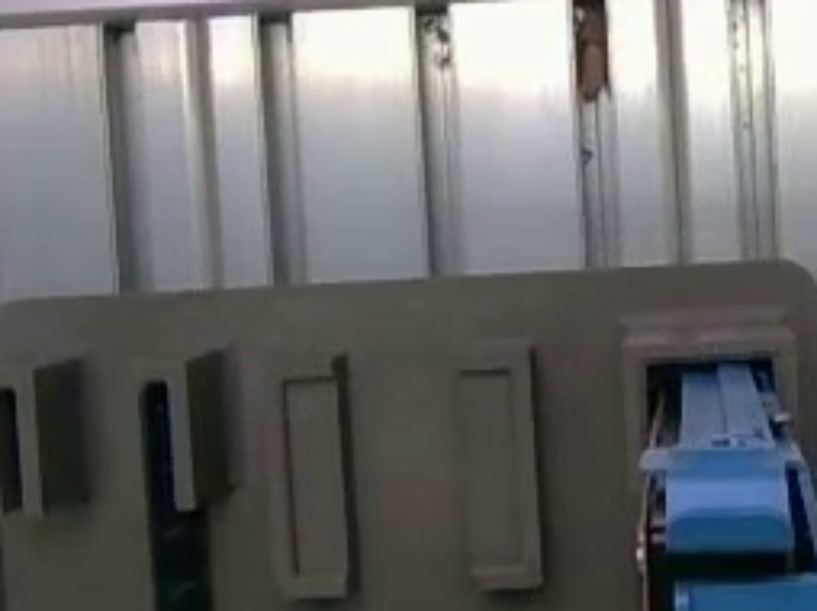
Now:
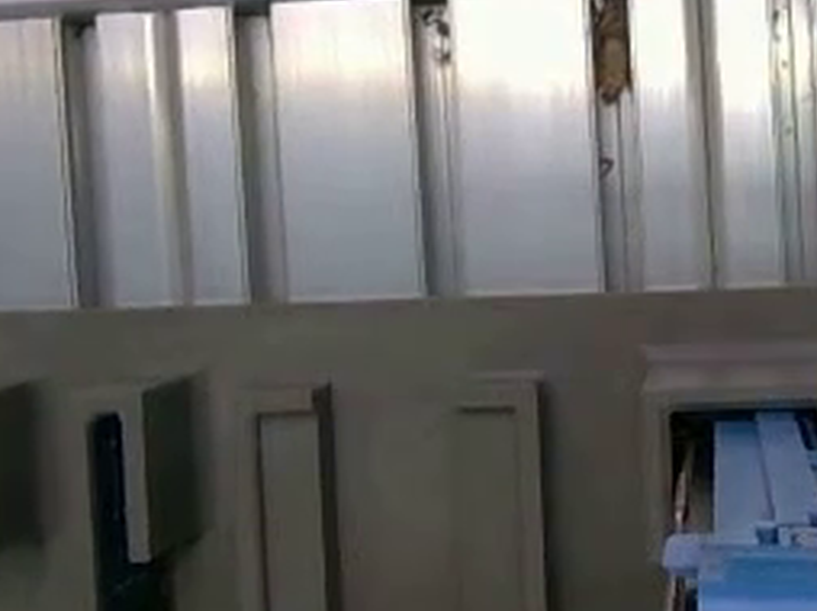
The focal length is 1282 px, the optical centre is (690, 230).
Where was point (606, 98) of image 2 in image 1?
[586, 97]
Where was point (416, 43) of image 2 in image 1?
[420, 48]
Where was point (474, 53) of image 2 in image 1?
[471, 57]
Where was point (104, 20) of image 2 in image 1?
[142, 27]
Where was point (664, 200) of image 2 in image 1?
[638, 188]
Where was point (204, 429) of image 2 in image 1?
[235, 394]
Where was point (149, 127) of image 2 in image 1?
[183, 123]
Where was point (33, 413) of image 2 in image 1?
[82, 383]
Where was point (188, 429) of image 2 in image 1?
[220, 395]
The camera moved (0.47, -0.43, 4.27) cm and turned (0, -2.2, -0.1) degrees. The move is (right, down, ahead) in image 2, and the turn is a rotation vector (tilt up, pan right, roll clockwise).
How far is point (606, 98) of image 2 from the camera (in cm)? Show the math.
Match in image 1: (586, 97)
Lens distortion: small
Corrected for the turn = (586, 97) rotated by (0, 2.2, 0.1) degrees = (636, 97)
Parallax in x = 636 − 606 = 30 px
Pixels from centre = 636 − 690 = -54 px
Depth = (focal length × move right − pixels from centre × move ahead) / parallax = (1282 × 0.47 − (-54) × 4.27) / 30 = (602.54 − (-230.58)) / 30 = 833.12 / 30 = 27.8 cm
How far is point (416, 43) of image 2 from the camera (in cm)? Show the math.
Match in image 1: (420, 48)
Lens distortion: small
Corrected for the turn = (420, 48) rotated by (0, 2.2, 0.1) degrees = (471, 49)
Parallax in x = 471 − 416 = 55 px
Pixels from centre = 471 − 690 = -219 px
Depth = (focal length × move right − pixels from centre × move ahead) / parallax = (1282 × 0.47 − (-219) × 4.27) / 55 = (602.54 − (-935.13)) / 55 = 1537.67 / 55 = 28.0 cm
